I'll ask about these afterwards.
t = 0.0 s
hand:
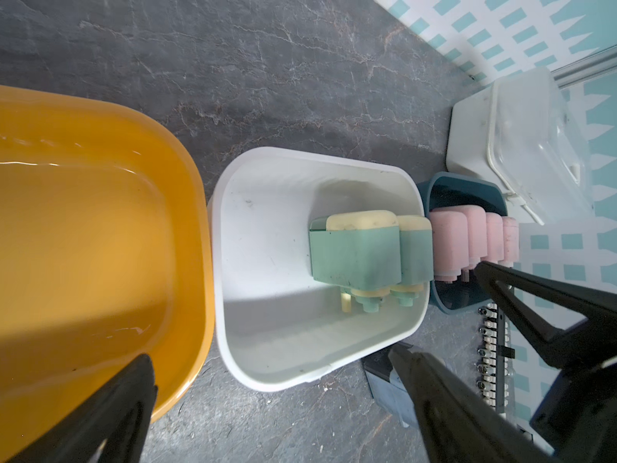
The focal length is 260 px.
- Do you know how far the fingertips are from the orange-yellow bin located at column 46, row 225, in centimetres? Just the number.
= 17.5
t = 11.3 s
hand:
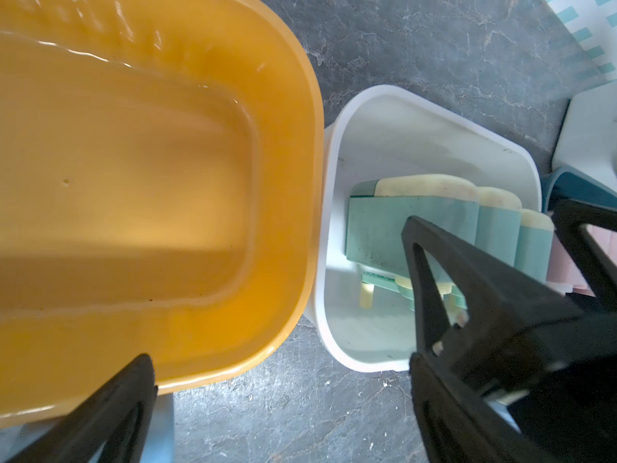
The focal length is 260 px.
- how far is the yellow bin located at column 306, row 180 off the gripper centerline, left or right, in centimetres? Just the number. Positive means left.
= -1.5
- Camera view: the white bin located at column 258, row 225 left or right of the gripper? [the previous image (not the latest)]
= left
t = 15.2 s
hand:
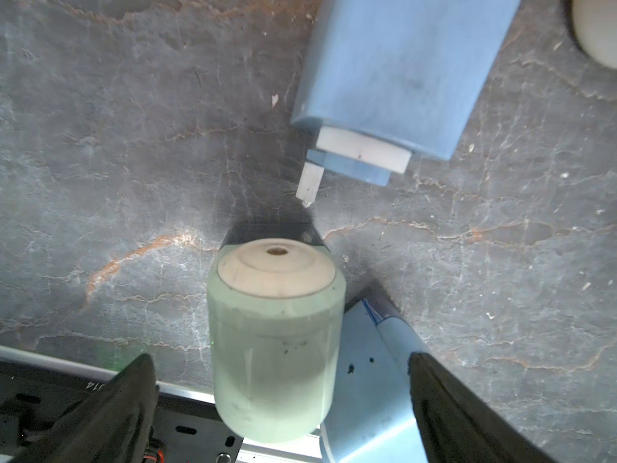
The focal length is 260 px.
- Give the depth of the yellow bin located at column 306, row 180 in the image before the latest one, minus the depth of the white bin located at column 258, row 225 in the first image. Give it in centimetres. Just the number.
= -11.3
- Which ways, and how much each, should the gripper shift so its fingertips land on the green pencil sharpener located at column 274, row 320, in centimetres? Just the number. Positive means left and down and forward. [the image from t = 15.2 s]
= 0.2, -2.5, -0.2
